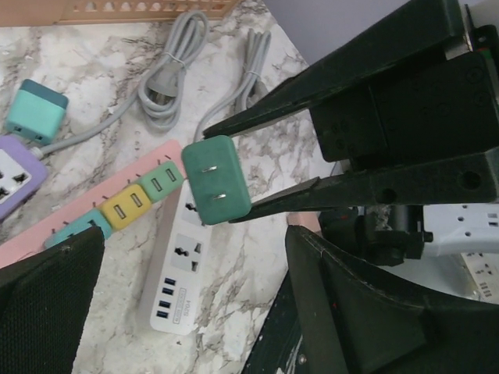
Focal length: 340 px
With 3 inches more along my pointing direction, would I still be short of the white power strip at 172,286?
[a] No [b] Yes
a
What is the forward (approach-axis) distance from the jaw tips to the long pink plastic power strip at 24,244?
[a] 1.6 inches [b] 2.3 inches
b
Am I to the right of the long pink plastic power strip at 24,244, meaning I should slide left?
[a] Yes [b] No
a
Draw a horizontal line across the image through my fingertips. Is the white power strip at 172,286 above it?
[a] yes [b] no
b
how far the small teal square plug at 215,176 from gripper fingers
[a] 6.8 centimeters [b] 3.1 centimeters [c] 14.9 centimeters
b
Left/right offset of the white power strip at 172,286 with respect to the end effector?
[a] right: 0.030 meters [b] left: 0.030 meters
b
